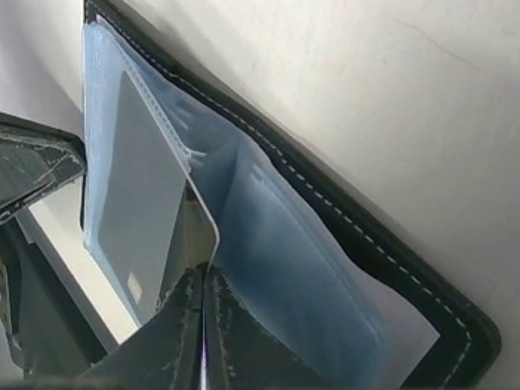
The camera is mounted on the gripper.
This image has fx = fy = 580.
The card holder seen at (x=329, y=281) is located 40 mm from the end effector's fingertips.
